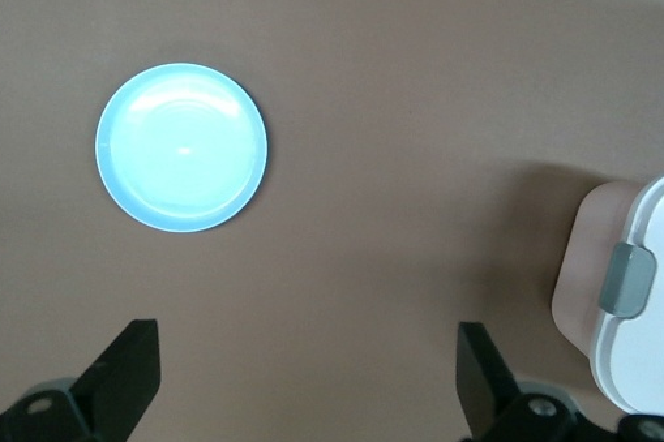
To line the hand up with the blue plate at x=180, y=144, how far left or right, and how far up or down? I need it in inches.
6.6 to the left, 1.7 up
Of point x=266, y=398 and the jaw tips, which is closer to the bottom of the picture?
point x=266, y=398
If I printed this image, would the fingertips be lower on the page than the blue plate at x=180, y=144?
yes
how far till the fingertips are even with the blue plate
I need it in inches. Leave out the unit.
15.9
